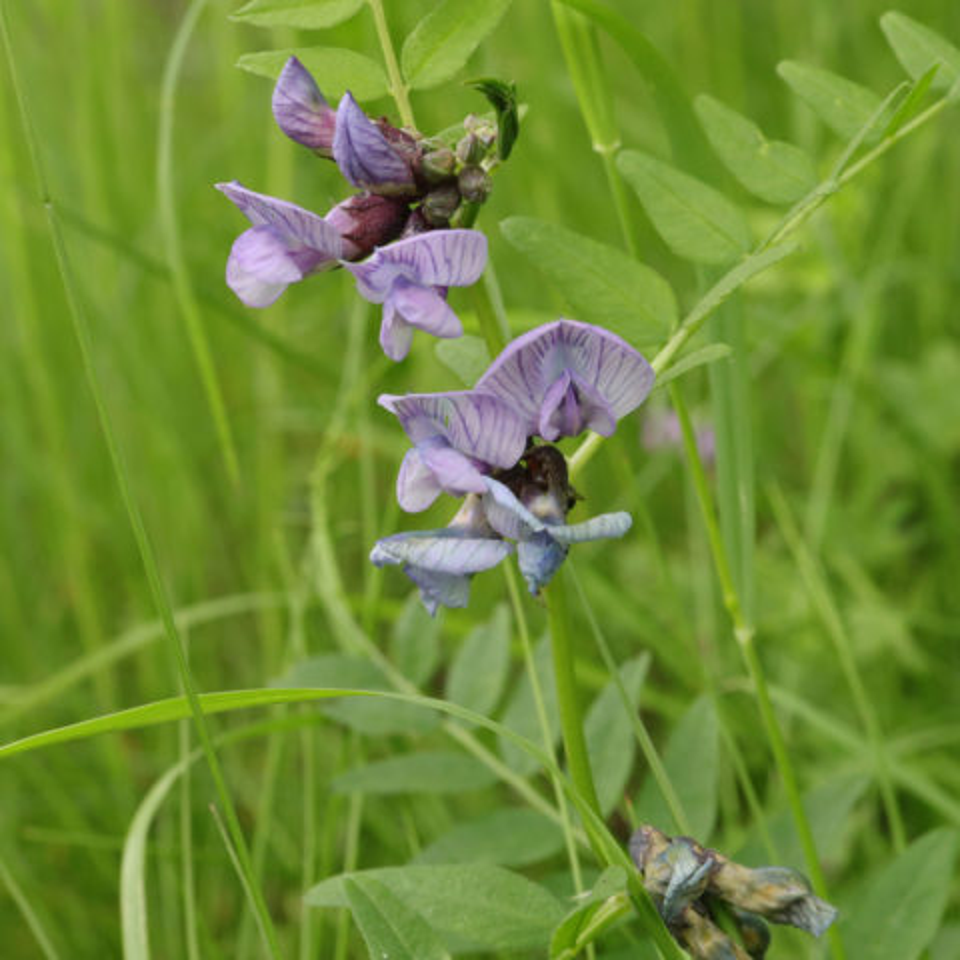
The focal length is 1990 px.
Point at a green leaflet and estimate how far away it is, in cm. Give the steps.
Location: (463, 903)
Edge pixels: (309, 891), (559, 921)
Size in the image = √((559 - 309)² + (921 - 891)²) = 252 px
Physical size ≈ 2.2 cm
Depth = focal length · physical size / size in the image = 1990 · 2.2 / 252 = 17.4 cm
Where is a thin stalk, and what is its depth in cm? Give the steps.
Location: (845, 659)
Edge pixels: (773, 487), (905, 843)
Size in the image = √((905 - 773)² + (843 - 487)²) = 380 px
Physical size ≈ 4.7 cm
Depth = focal length · physical size / size in the image = 1990 · 4.7 / 380 = 24.6 cm
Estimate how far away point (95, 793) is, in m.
0.293
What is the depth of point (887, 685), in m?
0.321
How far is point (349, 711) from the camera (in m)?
0.227
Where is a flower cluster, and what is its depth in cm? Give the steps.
Location: (371, 219)
Edge pixels: (219, 187), (483, 255)
Size in the image = √((483 - 219)² + (255 - 187)²) = 273 px
Physical size ≈ 2.2 cm
Depth = focal length · physical size / size in the image = 1990 · 2.2 / 273 = 16.0 cm
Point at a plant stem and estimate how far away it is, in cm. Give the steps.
Location: (569, 695)
Edge pixels: (557, 575), (589, 833)
Size in the image = √((589 - 557)² + (833 - 575)²) = 260 px
Physical size ≈ 2.3 cm
Depth = focal length · physical size / size in the image = 1990 · 2.3 / 260 = 17.6 cm
